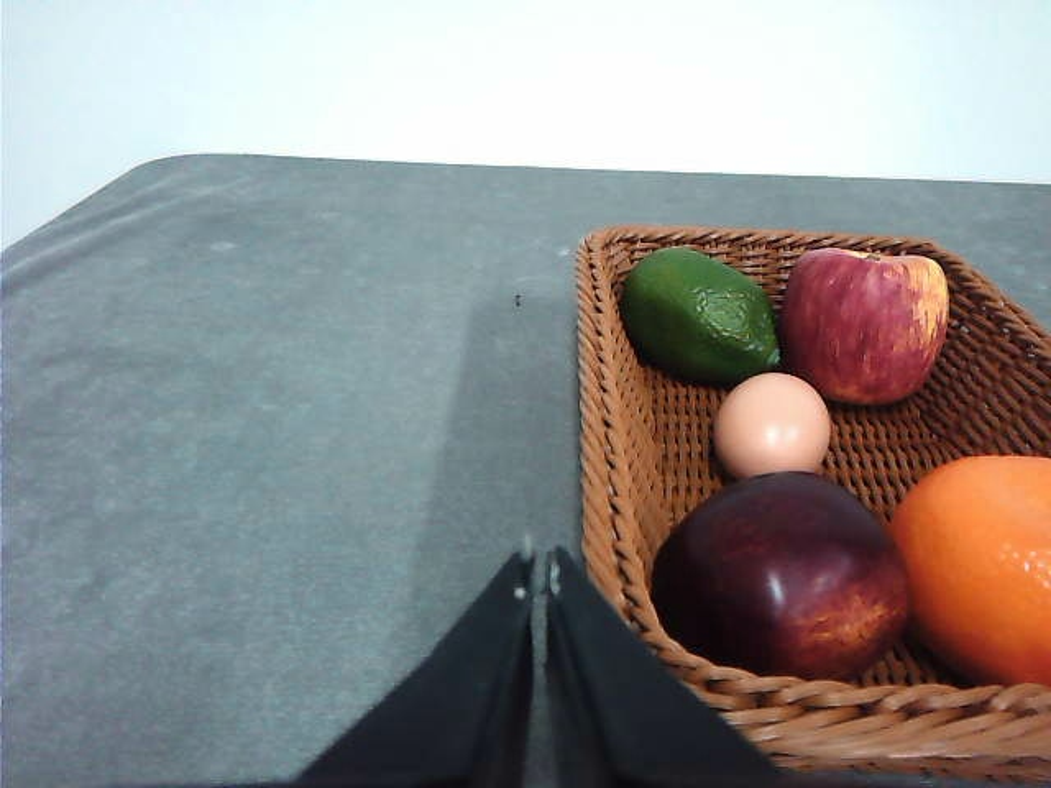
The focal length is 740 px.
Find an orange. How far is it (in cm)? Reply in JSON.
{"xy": [981, 565], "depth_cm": 20.4}
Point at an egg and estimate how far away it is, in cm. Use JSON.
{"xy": [772, 424], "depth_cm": 28.3}
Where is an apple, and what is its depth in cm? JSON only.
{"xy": [864, 325], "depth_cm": 31.9}
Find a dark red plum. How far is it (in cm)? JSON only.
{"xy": [782, 575], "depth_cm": 19.3}
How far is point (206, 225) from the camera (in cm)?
55.6
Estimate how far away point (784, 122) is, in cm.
68.2
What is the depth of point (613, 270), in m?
0.387
